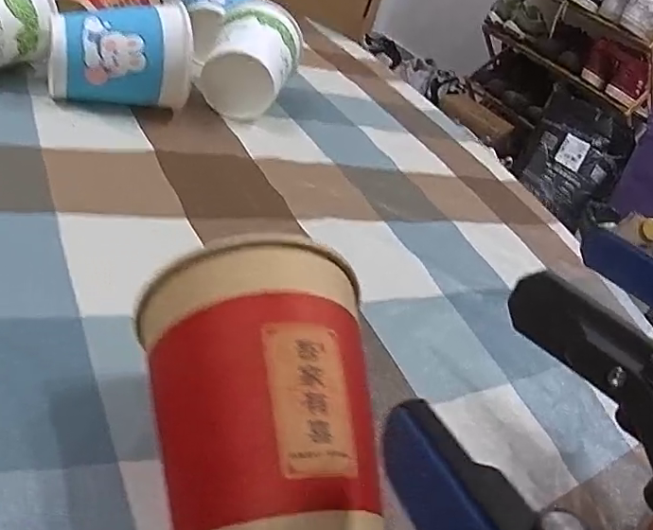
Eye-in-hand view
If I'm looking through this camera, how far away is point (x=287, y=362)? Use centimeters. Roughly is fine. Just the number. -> 13
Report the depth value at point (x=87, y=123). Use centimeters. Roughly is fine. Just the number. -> 32
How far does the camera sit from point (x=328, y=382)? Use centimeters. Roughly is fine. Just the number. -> 14
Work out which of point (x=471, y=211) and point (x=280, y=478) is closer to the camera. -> point (x=280, y=478)
